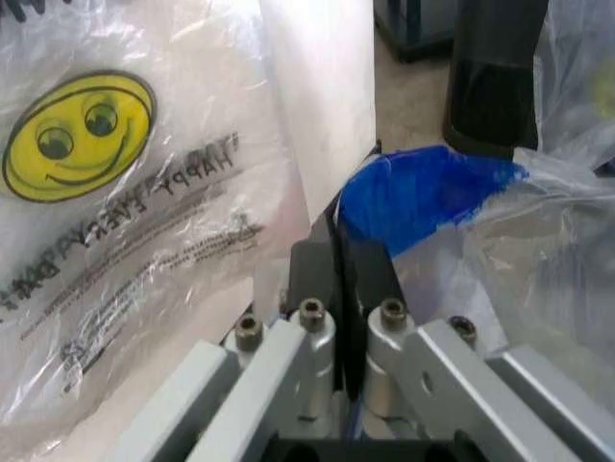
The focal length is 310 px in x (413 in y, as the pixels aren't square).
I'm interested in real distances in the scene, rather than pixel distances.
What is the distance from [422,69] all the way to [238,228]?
90.2cm

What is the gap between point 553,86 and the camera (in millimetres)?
575

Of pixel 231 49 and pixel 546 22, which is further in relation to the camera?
pixel 546 22

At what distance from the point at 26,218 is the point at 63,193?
1.12 inches

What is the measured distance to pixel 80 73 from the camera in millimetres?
236

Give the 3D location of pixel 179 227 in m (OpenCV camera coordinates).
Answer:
(-0.130, -0.001, 0.316)

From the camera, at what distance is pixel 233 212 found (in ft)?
1.066

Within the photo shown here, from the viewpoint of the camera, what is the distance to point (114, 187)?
0.902 ft

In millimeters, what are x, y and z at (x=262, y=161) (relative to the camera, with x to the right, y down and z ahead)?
(-44, -51, 312)

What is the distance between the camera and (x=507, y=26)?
56.5cm

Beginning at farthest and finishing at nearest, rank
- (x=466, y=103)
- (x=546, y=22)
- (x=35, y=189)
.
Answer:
(x=466, y=103) → (x=546, y=22) → (x=35, y=189)

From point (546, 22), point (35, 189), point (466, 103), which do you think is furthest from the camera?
point (466, 103)

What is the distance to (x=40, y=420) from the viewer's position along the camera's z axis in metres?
0.270

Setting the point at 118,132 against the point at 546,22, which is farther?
the point at 546,22

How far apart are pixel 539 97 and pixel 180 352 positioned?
70.1 centimetres

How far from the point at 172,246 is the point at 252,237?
0.269ft

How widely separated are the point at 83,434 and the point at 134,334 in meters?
0.146

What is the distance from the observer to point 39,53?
221 mm

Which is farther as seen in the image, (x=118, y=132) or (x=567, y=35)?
(x=567, y=35)

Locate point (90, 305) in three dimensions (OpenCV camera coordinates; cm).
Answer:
(-20.3, 5.4, 28.8)

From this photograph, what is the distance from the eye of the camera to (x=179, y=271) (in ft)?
1.097

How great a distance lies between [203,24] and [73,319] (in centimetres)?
22.7

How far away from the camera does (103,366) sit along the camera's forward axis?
29.7cm
